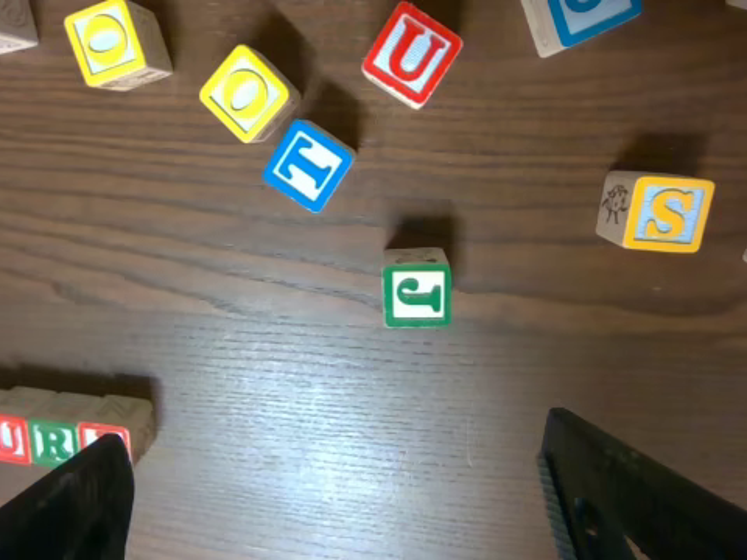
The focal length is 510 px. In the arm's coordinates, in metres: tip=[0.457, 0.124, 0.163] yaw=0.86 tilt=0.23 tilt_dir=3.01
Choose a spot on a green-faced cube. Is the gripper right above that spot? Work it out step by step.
Green-faced cube: pixel (414, 266)
Where the gripper would land: (363, 270)
Gap right in the image ≈ 0.024 m
Gap up in the image ≈ 0.009 m
Image right, in the arm's axes = (cos(yaw), sin(yaw)) = (cos(0.86), sin(0.86)) = (0.652, 0.758)
Image up, in the arm's axes = (-sin(yaw), cos(yaw)) = (-0.758, 0.652)
Move = gap right × image right + gap up × image up = 0.024 × (0.652, 0.758) + 0.009 × (-0.758, 0.652) = (0.009, 0.024) m
New position = tip + move = (0.457, 0.124) + (0.009, 0.024) = (0.466, 0.148) m
Length of the move = √(0.009² + 0.024²) = 0.026 m
Lined up (within 0.02 m)? 0.026 ≥ 0.02, so no
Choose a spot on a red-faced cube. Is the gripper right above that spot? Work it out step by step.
Red-faced cube: pixel (414, 49)
Where the gripper would land: (363, 270)
Gap right in the image ≈ 0.019 m
Gap up in the image ≈ 0.099 m
Image right, in the arm's axes = (cos(yaw), sin(yaw)) = (cos(0.86), sin(0.86)) = (0.652, 0.758)
Image up, in the arm's axes = (-sin(yaw), cos(yaw)) = (-0.758, 0.652)
Move = gap right × image right + gap up × image up = 0.019 × (0.652, 0.758) + 0.099 × (-0.758, 0.652) = (-0.063, 0.079) m
New position = tip + move = (0.457, 0.124) + (-0.063, 0.079) = (0.394, 0.203) m
Length of the move = √((-0.063)² + 0.079²) = 0.101 m
Lined up (within 0.02 m)? 0.101 ≥ 0.02, so no
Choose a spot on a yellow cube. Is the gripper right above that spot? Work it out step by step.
Yellow cube: pixel (114, 30)
Where the gripper would land: (363, 270)
Gap right in the image ≈ -0.106 m
Gap up in the image ≈ 0.109 m
Image right, in the arm's axes = (cos(yaw), sin(yaw)) = (cos(0.86), sin(0.86)) = (0.652, 0.758)
Image up, in the arm's axes = (-sin(yaw), cos(yaw)) = (-0.758, 0.652)
Move = gap right × image right + gap up × image up = -0.106 × (0.652, 0.758) + 0.109 × (-0.758, 0.652) = (-0.152, -0.009) m
New position = tip + move = (0.457, 0.124) + (-0.152, -0.009) = (0.305, 0.115) m
Length of the move = √((-0.152)² + (-0.009)²) = 0.152 m
Lined up (within 0.02 m)? 0.152 ≥ 0.02, so no
